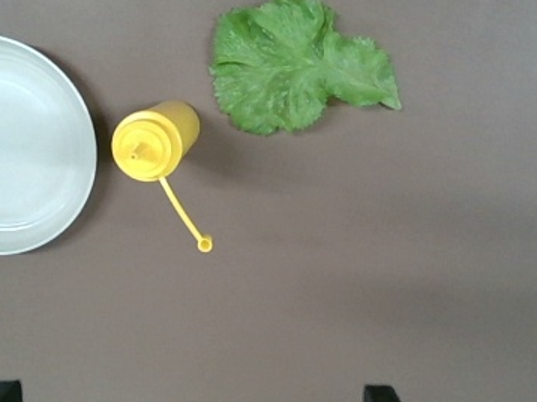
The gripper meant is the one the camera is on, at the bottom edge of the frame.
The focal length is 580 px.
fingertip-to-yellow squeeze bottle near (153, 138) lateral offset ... Left: 4.0 centimetres
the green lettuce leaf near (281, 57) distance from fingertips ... 37.6 centimetres
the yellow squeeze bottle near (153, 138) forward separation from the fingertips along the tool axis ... 22.2 centimetres
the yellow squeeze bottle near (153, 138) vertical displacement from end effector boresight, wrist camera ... Up: 6.6 centimetres
